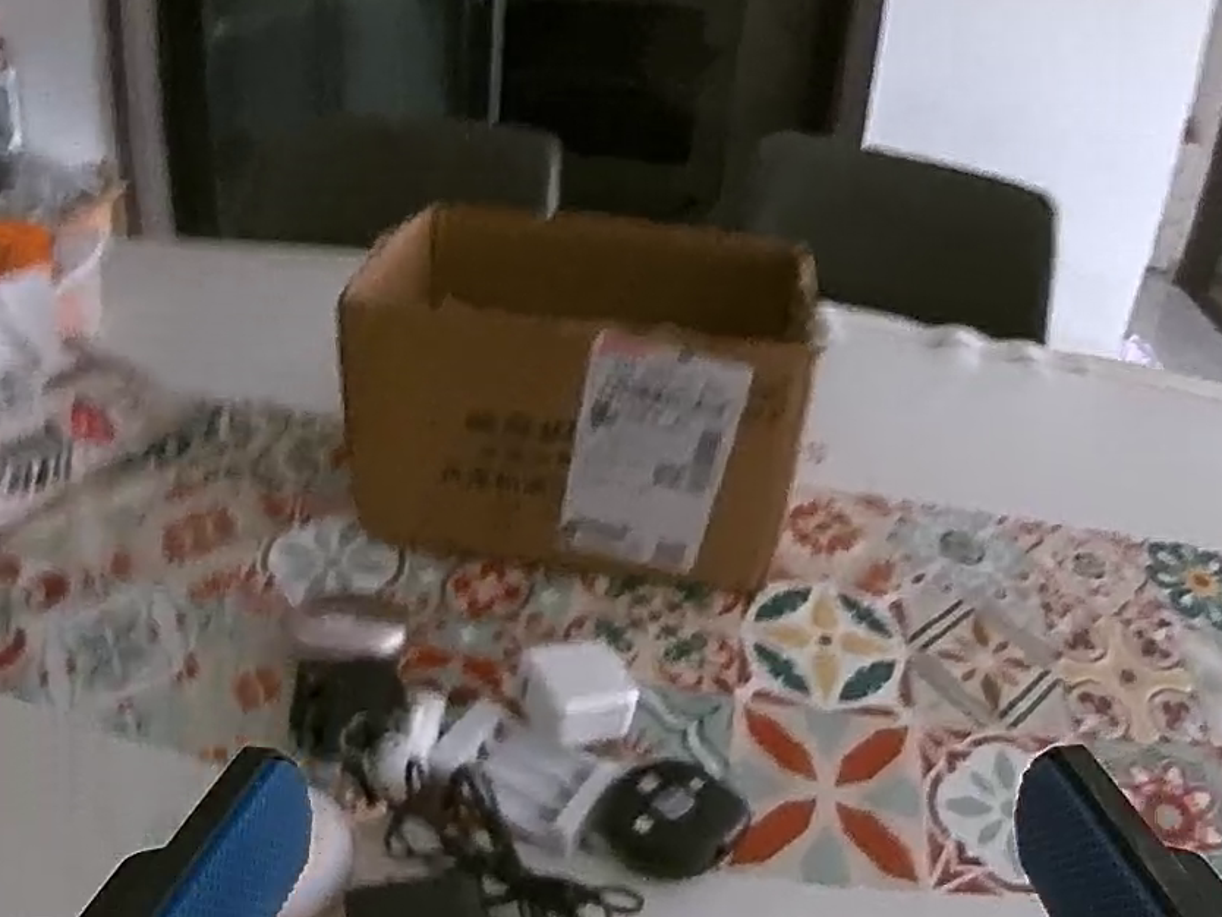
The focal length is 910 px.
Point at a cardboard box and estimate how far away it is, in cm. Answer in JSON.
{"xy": [482, 315], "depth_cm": 40.5}
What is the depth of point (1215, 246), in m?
3.284
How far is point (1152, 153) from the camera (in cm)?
143.0
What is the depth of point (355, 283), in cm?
43.2
